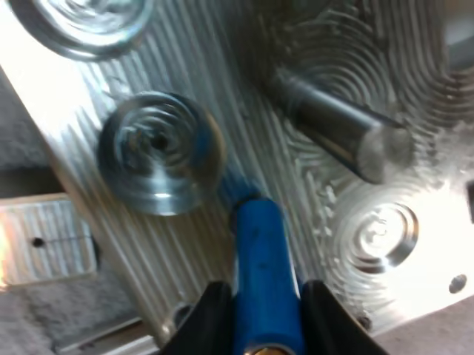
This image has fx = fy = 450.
Which is farther out, the round pocket at (159, 151) or the blue cylinder at (263, 274)? Answer: round pocket
Judging by the image, how wide do you think the round pocket at (159, 151) is in metres? Answer: 0.040
